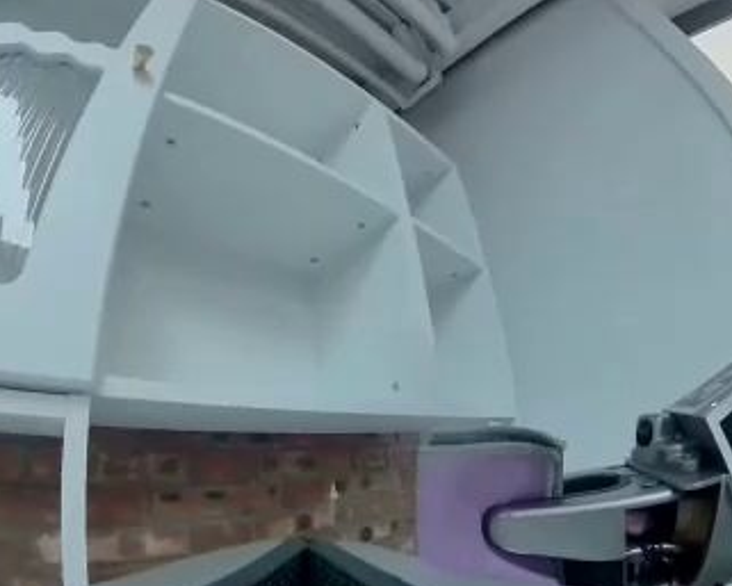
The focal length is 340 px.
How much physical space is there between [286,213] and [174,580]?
529mm

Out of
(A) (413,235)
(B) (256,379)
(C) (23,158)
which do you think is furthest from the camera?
(A) (413,235)

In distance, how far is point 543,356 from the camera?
96.6 cm

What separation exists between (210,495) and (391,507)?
18.53 inches

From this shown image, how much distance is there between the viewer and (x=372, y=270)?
60.5 cm

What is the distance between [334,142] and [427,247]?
0.343m

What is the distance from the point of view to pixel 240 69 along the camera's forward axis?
0.600 m

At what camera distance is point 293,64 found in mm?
619

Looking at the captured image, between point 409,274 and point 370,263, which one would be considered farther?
point 370,263

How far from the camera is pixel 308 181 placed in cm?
48.8

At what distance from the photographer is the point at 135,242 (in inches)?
18.65

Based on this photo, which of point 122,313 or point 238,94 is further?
point 238,94

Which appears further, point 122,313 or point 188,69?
point 188,69

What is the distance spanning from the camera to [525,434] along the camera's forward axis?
0.599 ft

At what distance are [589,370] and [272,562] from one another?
1031 mm

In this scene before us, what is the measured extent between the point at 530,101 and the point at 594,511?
1.444 m

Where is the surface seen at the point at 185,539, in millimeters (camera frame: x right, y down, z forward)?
(-277, 381, 403)

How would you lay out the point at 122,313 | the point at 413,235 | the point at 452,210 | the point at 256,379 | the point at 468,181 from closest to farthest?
the point at 122,313
the point at 256,379
the point at 413,235
the point at 452,210
the point at 468,181

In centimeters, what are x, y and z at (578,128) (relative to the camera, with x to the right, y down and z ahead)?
(70.6, -56.1, 107.1)

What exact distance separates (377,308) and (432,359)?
0.427 feet

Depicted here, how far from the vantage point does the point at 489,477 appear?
7.16 inches

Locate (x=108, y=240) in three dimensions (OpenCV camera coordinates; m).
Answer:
(-0.185, -0.046, 0.214)

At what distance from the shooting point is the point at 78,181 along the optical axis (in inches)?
8.42
